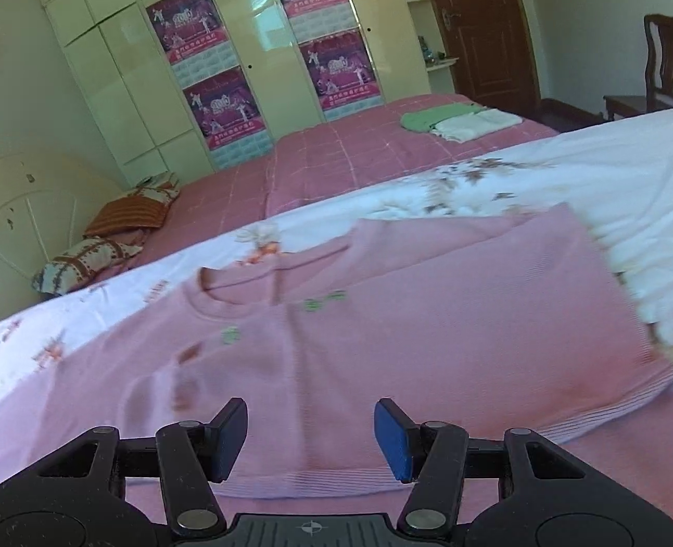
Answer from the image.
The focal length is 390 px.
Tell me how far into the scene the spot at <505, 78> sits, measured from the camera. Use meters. 2.672 meters.
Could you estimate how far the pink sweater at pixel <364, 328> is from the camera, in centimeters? 25.7 centimeters.
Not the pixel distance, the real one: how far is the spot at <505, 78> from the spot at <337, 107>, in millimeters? 1526 millimeters.
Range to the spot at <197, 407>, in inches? 9.5 inches.
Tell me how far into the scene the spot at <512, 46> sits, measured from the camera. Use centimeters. 253.4 centimeters.
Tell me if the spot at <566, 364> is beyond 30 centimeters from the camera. No.
